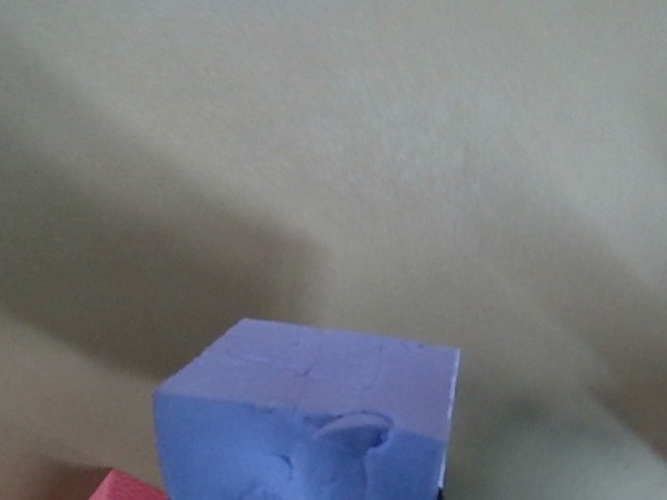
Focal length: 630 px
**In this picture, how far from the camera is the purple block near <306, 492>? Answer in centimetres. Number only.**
12.5

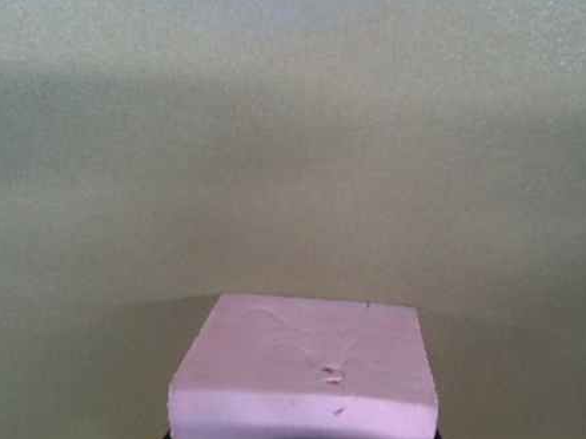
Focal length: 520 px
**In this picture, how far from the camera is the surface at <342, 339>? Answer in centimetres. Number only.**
14.2

